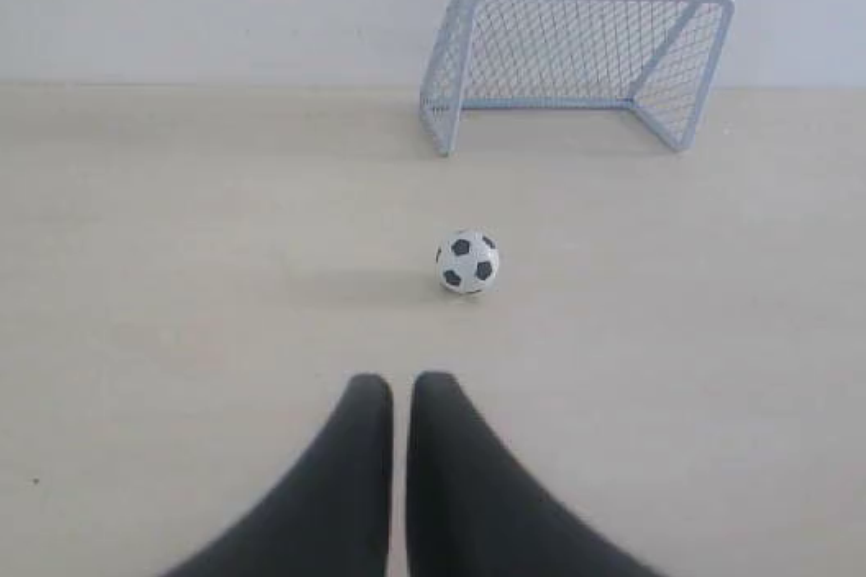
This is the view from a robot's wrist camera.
[request] How far do the fingertips need to slide left or right to match up with the ball at (468,263), in millimetres?
[reply] 33 millimeters right
[request] Compute the distance along the gripper's forward axis from the finger tips to the ball at (468,263). (in millimetres)
[reply] 302 millimeters
